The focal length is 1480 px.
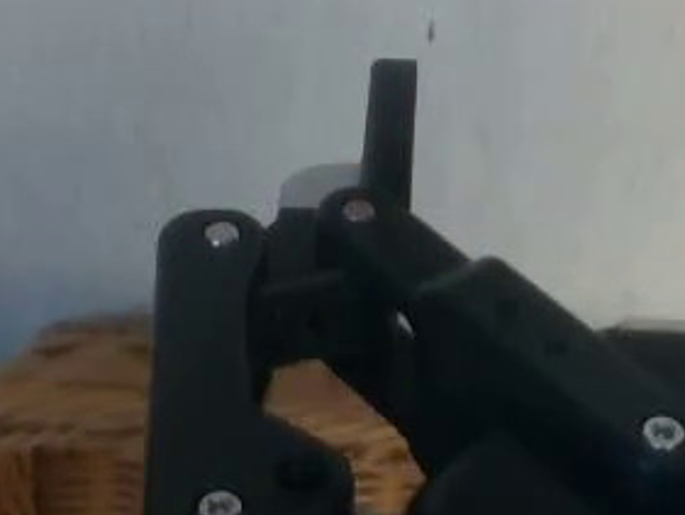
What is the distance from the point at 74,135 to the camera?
37.7cm

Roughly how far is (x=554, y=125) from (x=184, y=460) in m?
0.240

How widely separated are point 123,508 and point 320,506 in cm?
29.3

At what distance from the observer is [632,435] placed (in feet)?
0.430

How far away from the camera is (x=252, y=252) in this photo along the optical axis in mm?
178

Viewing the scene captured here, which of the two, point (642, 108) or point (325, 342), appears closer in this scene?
point (325, 342)

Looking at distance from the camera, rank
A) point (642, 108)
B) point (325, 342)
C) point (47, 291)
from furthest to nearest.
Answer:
point (47, 291) > point (642, 108) > point (325, 342)

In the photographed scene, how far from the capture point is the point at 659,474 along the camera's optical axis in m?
0.129

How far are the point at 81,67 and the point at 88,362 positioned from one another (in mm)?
72

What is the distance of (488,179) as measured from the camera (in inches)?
14.95

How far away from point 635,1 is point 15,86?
0.151m

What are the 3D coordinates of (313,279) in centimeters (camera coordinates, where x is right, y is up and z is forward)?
(-0.3, -0.3, 17.7)

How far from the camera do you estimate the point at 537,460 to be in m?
0.143

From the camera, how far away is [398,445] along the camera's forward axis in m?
0.342

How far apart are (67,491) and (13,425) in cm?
8.7

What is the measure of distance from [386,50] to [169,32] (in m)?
0.052

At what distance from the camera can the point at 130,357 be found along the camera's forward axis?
37.6cm

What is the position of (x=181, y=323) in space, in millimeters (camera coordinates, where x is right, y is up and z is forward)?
(-18, -7, 167)

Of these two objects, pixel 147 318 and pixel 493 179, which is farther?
pixel 147 318

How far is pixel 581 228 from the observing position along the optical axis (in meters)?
0.387

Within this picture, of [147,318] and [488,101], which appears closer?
[488,101]

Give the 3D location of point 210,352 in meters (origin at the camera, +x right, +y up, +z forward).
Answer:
(-0.014, -0.010, 0.162)

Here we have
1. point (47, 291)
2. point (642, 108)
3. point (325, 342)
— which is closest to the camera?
point (325, 342)
